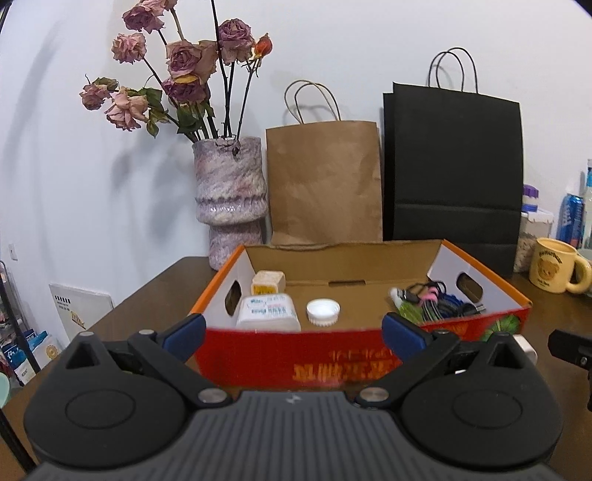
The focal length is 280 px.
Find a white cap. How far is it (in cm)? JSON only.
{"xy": [323, 312], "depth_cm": 32.7}
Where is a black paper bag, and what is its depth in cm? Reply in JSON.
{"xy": [453, 167], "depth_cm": 38.2}
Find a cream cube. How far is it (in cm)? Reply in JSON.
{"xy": [268, 282], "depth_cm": 37.5}
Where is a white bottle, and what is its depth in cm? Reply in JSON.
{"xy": [267, 313], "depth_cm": 27.6}
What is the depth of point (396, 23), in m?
0.401
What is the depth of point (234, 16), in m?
0.438
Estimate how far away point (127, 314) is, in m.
0.351
